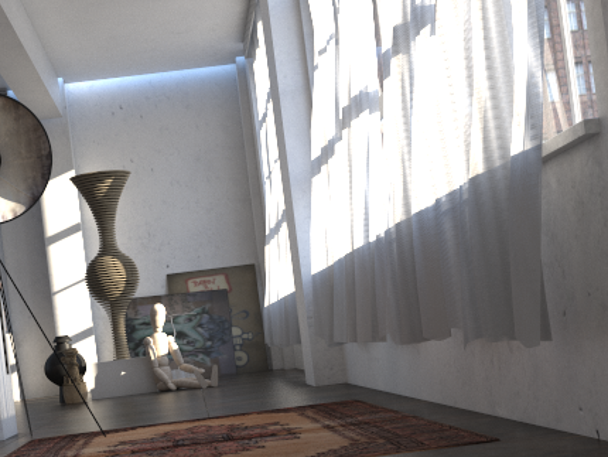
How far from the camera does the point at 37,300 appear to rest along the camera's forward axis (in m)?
15.9

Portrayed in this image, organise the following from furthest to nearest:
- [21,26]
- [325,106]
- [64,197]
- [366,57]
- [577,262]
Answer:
[64,197], [21,26], [325,106], [366,57], [577,262]

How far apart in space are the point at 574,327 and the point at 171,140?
12894 mm

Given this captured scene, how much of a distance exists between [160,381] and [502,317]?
907cm

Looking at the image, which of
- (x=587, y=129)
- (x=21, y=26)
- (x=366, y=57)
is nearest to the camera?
(x=587, y=129)

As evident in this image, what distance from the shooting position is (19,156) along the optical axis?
687 centimetres

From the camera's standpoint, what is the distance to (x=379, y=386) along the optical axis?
25.2 feet

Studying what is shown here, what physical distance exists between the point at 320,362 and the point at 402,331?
4.34 meters

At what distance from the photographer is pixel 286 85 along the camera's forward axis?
9533 mm

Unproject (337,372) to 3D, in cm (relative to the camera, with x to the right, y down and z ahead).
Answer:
(25, 108, 936)

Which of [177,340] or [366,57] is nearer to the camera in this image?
[366,57]

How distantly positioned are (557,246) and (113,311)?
9.49 meters

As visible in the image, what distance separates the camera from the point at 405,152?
5.10 meters

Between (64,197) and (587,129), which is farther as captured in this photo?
(64,197)

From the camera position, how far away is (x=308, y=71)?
373 inches

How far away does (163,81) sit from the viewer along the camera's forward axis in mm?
16349

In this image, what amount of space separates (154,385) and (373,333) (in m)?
6.29

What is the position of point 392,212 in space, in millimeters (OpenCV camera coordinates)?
(369, -63, 5342)

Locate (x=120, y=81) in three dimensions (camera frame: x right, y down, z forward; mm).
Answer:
(-2389, -1911, 16310)

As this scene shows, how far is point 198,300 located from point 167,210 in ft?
4.10

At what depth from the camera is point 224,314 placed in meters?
16.0

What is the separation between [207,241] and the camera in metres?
16.2

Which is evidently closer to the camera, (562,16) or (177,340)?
(562,16)
